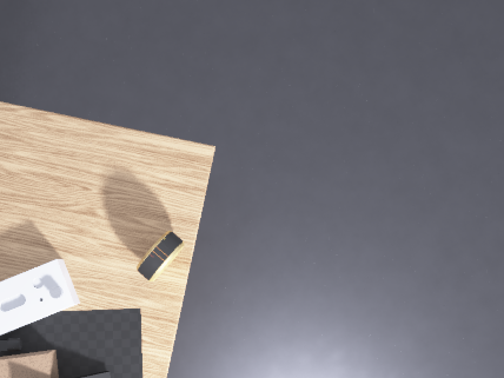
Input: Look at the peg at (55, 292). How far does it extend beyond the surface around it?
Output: 1.4 cm
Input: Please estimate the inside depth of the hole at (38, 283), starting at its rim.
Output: 0.4 cm
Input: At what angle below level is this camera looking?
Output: 81 degrees
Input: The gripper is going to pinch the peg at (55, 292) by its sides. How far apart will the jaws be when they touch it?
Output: 1.9 cm
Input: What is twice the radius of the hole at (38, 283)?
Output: 1.8 cm
